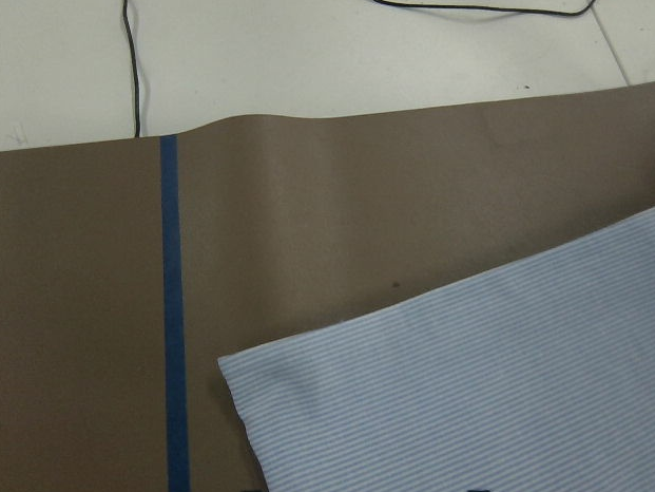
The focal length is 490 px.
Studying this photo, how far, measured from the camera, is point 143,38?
18.19 inches

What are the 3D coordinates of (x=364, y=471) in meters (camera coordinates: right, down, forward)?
(0.017, 0.106, 0.230)

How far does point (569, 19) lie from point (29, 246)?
0.52 m

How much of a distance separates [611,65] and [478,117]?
0.26 meters

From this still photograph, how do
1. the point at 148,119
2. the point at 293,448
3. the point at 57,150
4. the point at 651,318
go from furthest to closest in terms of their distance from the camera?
the point at 148,119 → the point at 57,150 → the point at 651,318 → the point at 293,448

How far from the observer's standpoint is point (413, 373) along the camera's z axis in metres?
0.25

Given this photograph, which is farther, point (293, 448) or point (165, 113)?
point (165, 113)

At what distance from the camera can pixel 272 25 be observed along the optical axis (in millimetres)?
475

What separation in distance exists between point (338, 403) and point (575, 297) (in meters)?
0.14

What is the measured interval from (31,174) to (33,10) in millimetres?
282

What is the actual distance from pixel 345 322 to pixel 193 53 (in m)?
0.33

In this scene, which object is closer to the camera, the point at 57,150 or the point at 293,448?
the point at 293,448

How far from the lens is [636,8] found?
0.51 metres

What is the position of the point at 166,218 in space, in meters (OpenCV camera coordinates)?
(-0.092, -0.016, 0.280)

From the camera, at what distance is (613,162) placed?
0.998 feet

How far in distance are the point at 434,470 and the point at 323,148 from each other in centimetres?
18.7

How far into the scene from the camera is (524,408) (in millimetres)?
244

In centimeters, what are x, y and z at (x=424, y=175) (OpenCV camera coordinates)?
(5.9, -4.2, 29.6)

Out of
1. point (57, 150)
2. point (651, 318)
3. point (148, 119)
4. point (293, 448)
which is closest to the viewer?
point (293, 448)

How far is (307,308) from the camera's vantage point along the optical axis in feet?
0.86

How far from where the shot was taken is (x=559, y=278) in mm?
271

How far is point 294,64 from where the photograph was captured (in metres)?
0.46

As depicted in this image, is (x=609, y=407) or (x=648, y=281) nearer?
(x=609, y=407)
